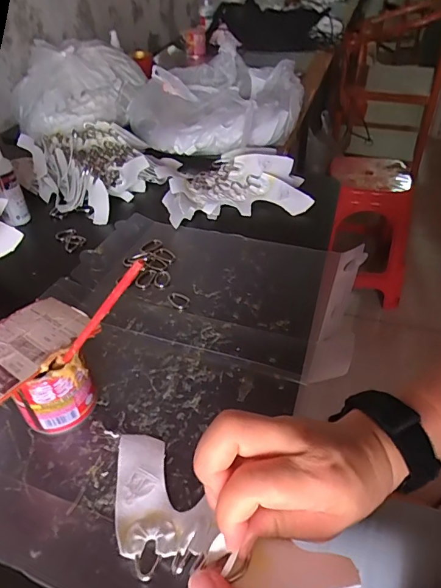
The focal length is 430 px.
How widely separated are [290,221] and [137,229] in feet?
0.73

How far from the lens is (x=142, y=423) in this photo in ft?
1.21

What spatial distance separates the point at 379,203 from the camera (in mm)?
1362

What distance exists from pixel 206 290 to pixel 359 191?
1020mm

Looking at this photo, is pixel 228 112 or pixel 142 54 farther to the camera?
pixel 142 54

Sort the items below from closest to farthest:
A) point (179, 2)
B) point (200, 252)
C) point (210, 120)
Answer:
1. point (200, 252)
2. point (210, 120)
3. point (179, 2)

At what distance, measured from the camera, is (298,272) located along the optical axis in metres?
0.52

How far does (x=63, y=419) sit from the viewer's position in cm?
35.8

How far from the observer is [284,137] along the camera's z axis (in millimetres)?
798

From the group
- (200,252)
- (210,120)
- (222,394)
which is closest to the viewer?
(222,394)

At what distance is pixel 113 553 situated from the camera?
29.0cm

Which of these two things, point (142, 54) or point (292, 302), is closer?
point (292, 302)

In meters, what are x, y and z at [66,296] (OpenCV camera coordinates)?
(-0.180, 0.003, 0.500)

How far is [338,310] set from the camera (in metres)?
0.45

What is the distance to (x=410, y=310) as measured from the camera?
1.66 meters

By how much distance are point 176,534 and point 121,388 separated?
146 millimetres

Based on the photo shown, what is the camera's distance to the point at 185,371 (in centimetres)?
41.0

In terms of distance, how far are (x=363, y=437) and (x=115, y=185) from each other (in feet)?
1.75

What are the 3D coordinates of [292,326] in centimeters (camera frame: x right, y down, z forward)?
(7.6, 3.5, 45.6)

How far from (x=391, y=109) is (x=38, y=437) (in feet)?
8.47

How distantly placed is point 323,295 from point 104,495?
0.30 meters

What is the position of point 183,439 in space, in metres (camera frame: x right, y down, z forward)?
(-0.031, 0.122, 0.357)

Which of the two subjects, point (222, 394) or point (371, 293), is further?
point (371, 293)
